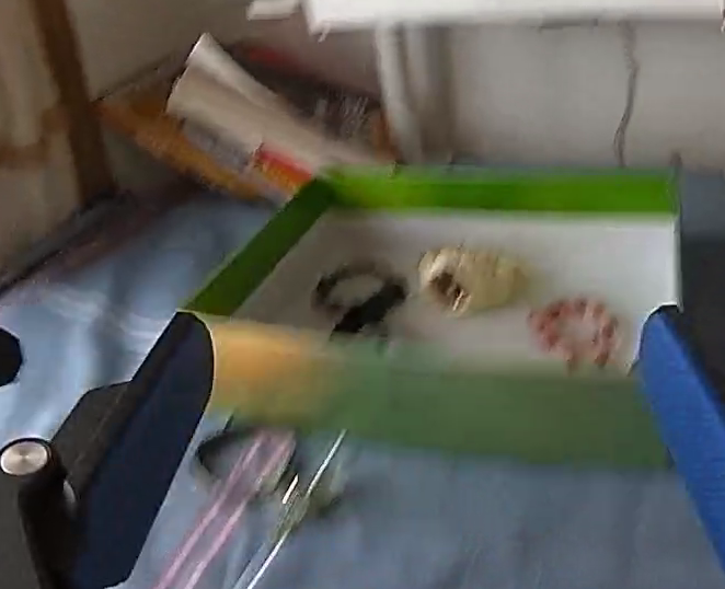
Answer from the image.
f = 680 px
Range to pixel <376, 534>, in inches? 12.7in
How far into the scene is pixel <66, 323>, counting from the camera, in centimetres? 52.8cm
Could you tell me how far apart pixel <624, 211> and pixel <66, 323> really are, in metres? 0.447m
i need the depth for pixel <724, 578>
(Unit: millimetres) 252mm
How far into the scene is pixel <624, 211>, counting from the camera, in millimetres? 448mm
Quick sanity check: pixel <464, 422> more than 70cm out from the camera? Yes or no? no
